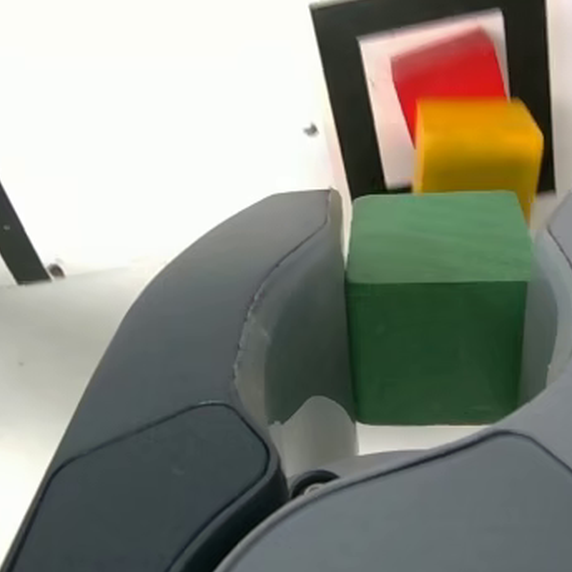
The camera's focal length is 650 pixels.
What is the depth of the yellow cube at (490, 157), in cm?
21.5
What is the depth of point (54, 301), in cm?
35.7
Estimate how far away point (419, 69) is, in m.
0.26
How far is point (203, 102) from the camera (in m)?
0.30
